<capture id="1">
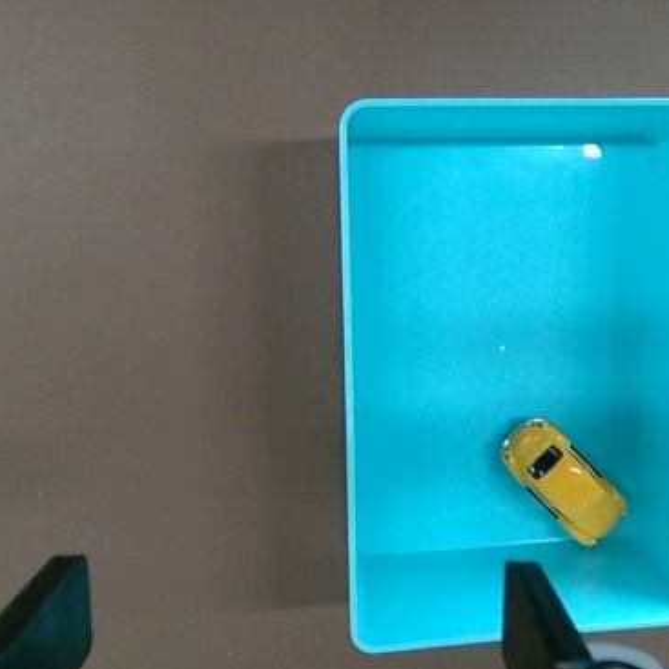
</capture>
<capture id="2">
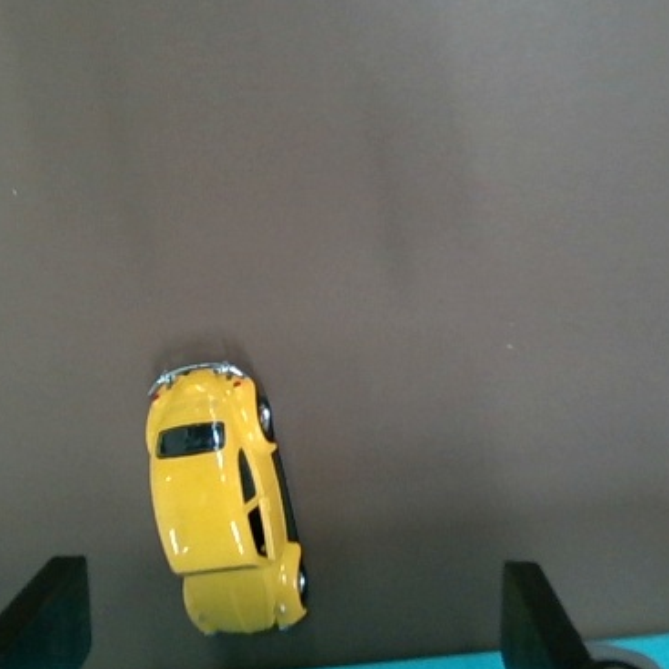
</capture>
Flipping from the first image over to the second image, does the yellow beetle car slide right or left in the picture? left
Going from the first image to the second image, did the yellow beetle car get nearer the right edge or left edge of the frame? left edge
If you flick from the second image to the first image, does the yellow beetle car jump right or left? right
